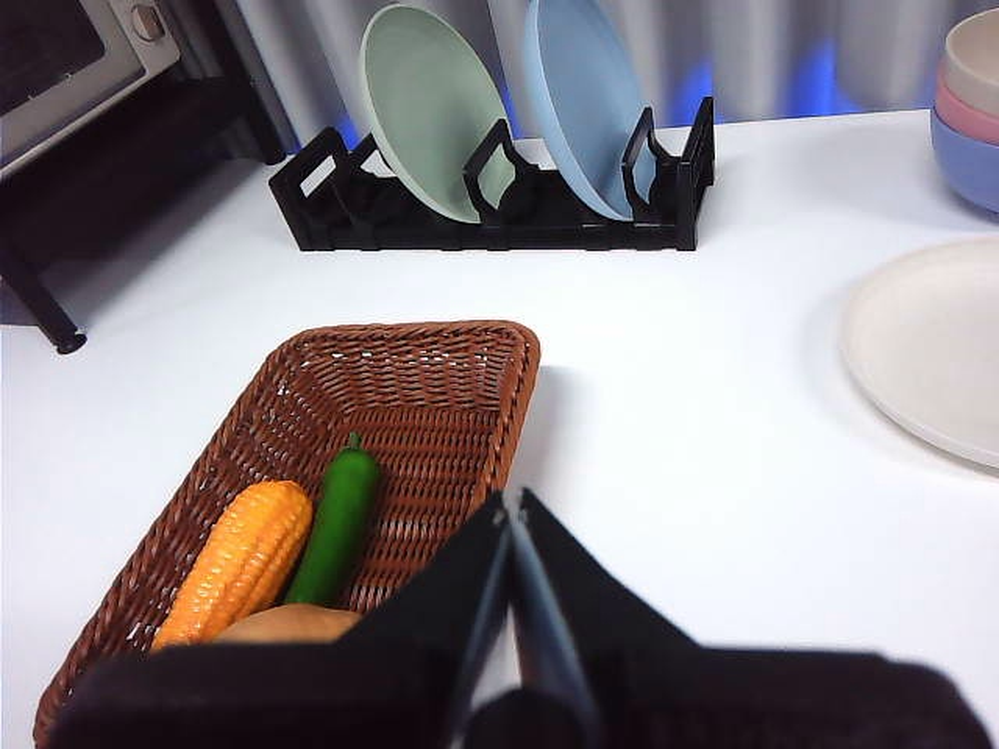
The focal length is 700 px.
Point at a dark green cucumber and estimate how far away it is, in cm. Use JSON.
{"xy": [334, 523], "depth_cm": 39.1}
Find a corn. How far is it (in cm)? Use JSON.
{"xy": [238, 562], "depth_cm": 36.0}
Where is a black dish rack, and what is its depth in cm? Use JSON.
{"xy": [528, 227], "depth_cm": 63.7}
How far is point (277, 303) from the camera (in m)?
0.67
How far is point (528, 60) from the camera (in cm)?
51.4
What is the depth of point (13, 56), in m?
0.68
